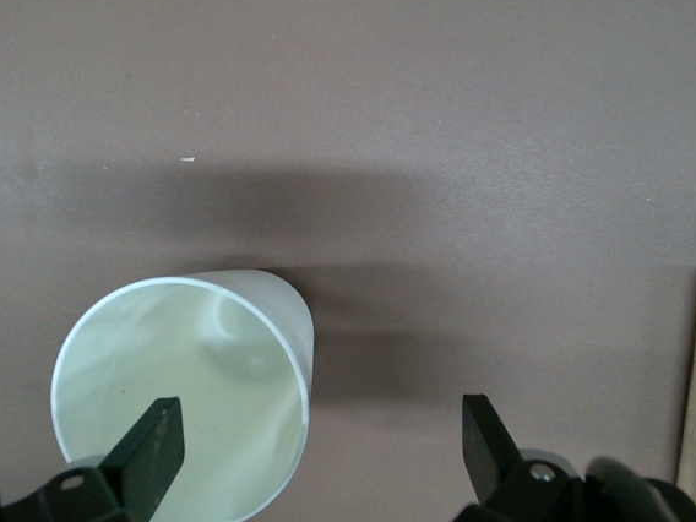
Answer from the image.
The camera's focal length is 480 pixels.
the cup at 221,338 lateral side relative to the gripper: left
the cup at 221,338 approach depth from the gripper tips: 5 cm
